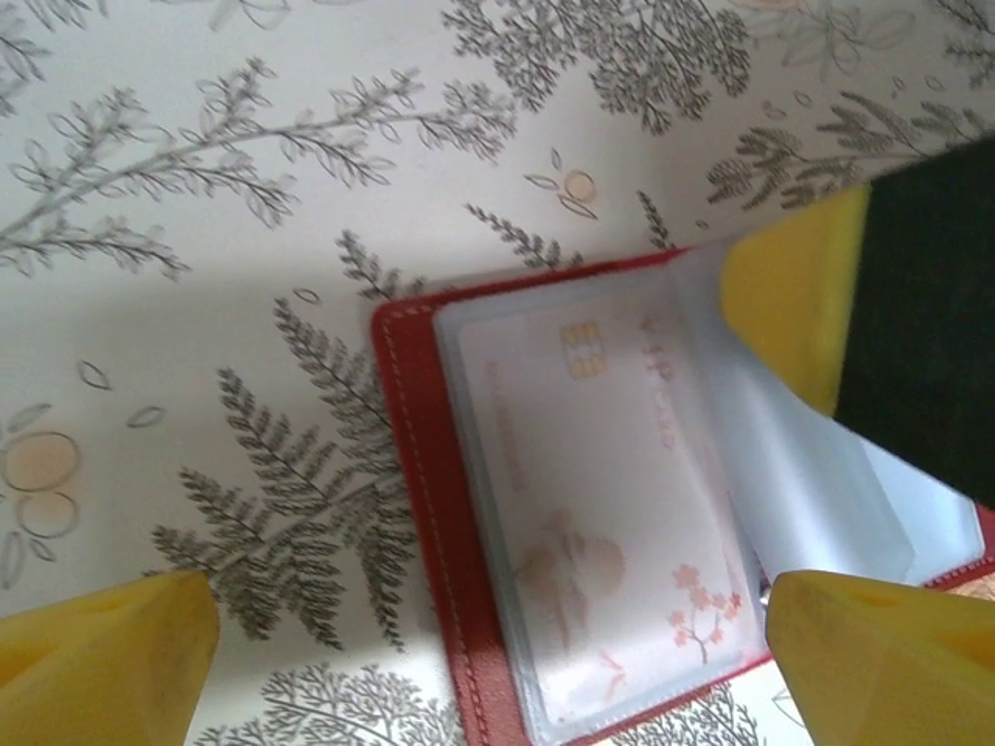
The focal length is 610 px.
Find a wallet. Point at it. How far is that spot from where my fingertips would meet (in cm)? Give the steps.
Where the fingertips would meet: at (514, 595), depth ≈ 9.4 cm
Wallet: at (616, 477), depth ≈ 13.1 cm
Forward = object depth - fingertip depth = 13.1 - 9.4 = 3.7 cm
Right of the fingertips ≈ 2.3 cm
Down from the fingertips ≈ -1.2 cm
Distance = sqrt(forward^2 + right^2 + down^2) = sqrt(3.7^2 + 2.3^2 + (-1.2)^2) = 4.5 cm
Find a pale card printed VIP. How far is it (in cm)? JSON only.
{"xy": [610, 521], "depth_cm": 13.1}
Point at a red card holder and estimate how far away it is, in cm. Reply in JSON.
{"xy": [415, 392], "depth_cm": 12.5}
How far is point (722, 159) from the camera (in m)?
0.155
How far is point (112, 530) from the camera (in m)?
0.115
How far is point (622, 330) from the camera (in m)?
0.134
